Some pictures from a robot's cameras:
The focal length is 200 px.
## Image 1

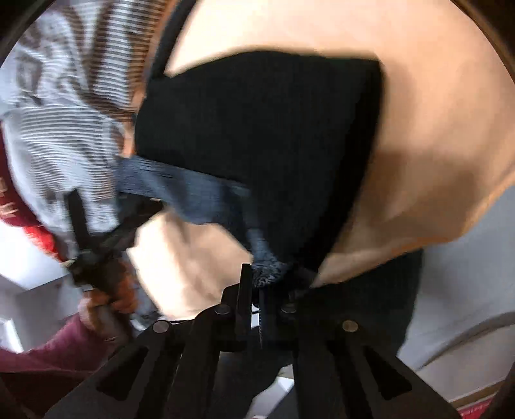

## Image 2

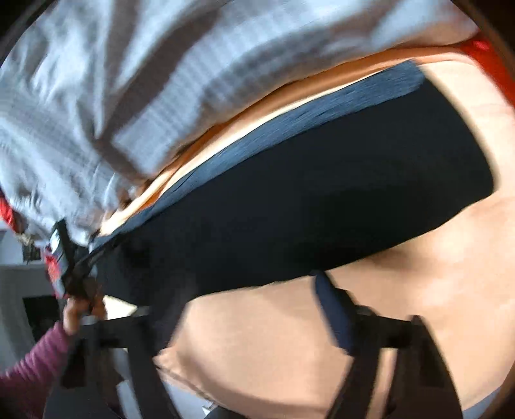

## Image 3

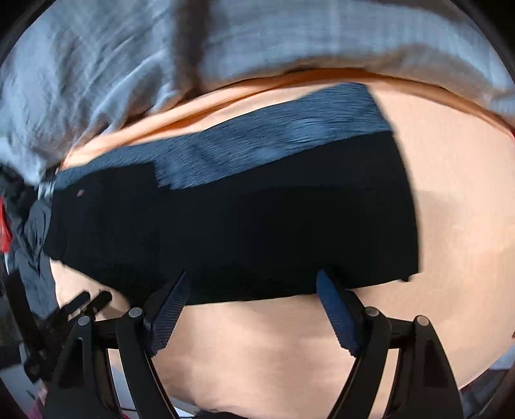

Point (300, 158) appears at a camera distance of 15.4 centimeters.
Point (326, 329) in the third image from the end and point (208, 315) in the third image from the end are 5.1 centimeters apart.
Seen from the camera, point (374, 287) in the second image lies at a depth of 13.9 centimeters.
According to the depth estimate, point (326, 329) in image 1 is 7.0 centimeters from the camera.
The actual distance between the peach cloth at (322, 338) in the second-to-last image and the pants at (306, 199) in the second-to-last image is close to 13.2 centimeters.
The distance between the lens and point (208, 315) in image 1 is 7.8 centimeters.
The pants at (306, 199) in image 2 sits 16.7 centimeters from the camera.
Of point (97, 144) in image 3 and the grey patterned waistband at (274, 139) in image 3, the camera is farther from point (97, 144) in image 3.
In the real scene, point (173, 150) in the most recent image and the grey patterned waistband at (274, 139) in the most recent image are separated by 10.9 centimeters, point to point.
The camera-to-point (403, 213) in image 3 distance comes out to 13.0 centimeters.
